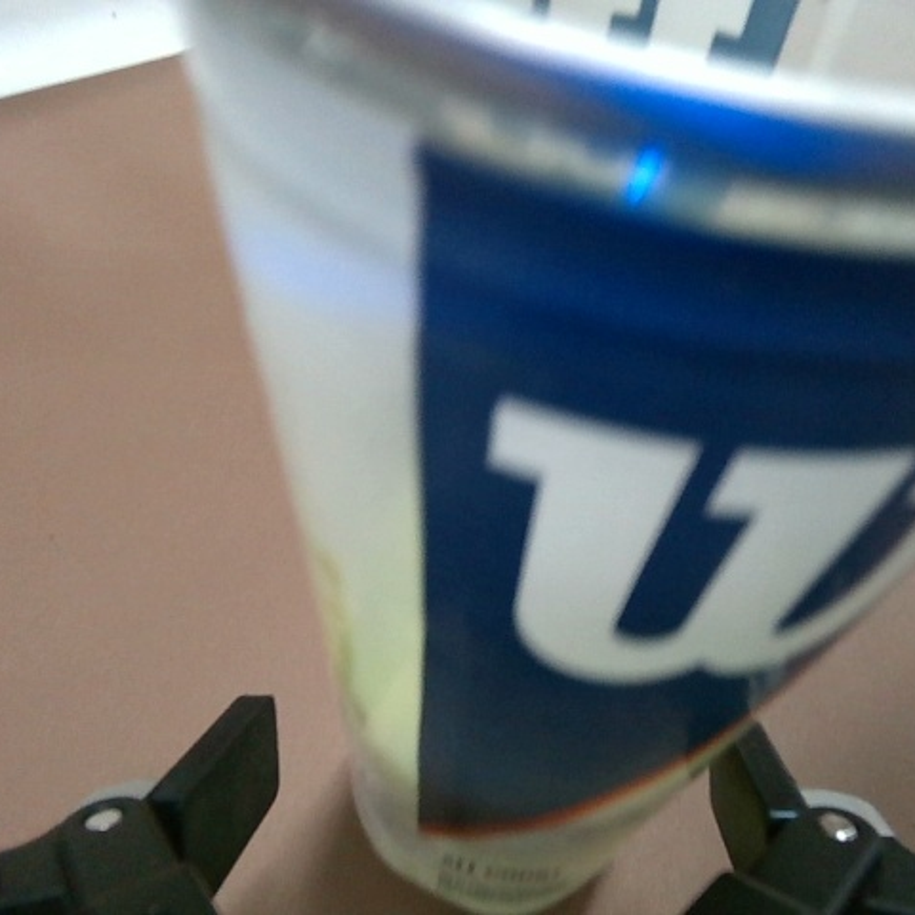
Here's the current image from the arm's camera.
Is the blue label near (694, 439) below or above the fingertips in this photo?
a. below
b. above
b
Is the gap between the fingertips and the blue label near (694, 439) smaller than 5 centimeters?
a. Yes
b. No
b
